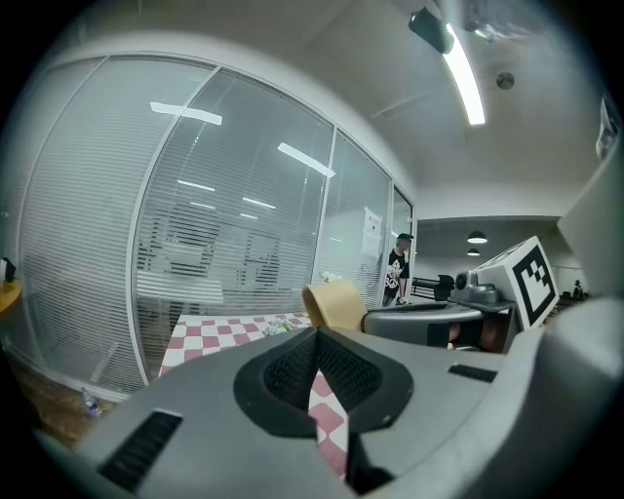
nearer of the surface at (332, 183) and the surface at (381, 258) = surface at (332, 183)
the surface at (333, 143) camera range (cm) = 111
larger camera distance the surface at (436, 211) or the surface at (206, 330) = surface at (436, 211)
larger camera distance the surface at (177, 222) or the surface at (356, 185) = surface at (356, 185)
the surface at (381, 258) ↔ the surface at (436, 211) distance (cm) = 159
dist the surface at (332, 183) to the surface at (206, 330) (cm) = 125
